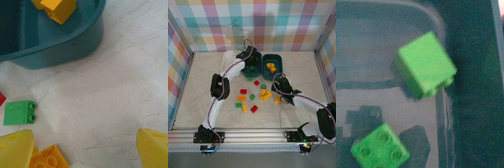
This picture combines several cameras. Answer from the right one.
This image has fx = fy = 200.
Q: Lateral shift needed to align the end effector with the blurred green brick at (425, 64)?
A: right 0.012 m
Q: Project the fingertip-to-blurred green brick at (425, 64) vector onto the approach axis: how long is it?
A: roughly 0.072 m
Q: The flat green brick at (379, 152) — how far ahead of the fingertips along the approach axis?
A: roughly 0.038 m
